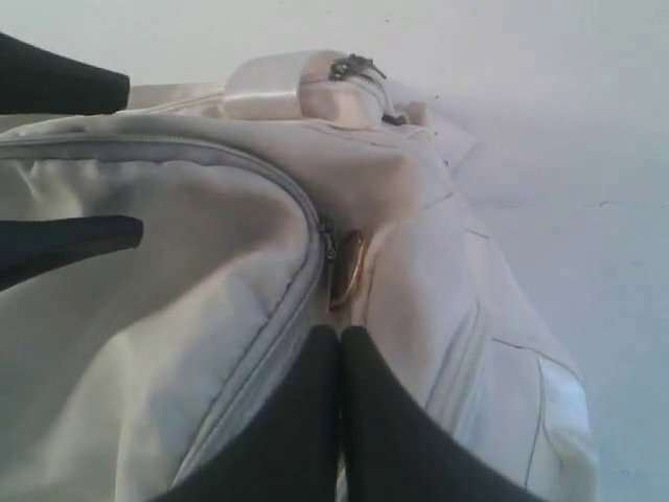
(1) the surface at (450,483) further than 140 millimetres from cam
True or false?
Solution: false
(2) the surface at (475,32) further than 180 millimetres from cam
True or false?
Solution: true
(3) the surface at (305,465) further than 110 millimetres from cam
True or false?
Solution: false
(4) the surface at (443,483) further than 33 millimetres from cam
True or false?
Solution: true
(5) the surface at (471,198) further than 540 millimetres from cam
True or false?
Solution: false
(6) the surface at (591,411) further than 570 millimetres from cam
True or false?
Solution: false
